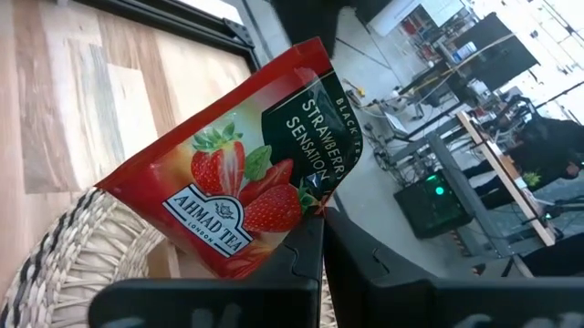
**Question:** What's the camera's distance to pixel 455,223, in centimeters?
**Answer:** 237 cm

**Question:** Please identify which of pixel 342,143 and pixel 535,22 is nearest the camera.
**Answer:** pixel 342,143

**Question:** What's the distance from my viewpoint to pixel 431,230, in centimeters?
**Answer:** 247 cm

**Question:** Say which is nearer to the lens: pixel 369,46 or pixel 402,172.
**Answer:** pixel 402,172

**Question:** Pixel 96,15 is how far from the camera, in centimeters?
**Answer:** 41 cm

